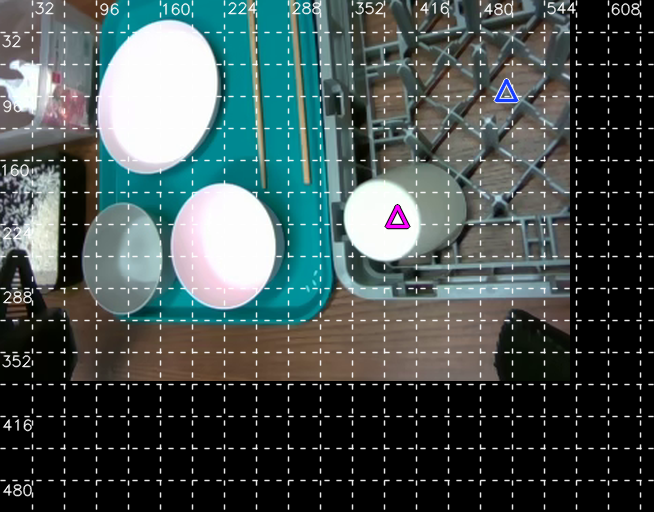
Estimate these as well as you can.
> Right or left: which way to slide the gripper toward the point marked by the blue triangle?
right
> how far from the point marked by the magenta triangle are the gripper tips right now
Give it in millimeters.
216
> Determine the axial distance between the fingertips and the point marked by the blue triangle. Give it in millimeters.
293
